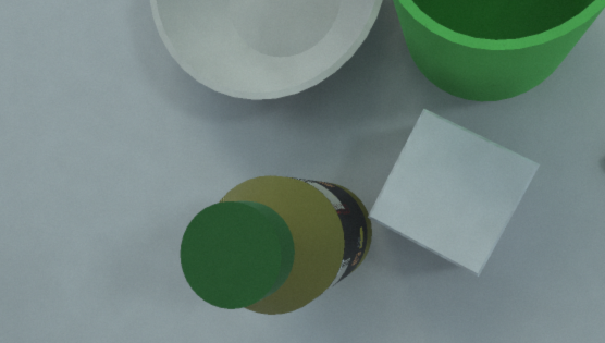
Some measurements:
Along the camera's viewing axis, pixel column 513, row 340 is 23.5 centimeters out.
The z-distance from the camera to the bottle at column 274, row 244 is 15.0 centimeters.
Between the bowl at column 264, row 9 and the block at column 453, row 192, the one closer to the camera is the block.
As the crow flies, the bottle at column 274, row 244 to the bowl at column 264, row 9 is 15.5 centimeters.
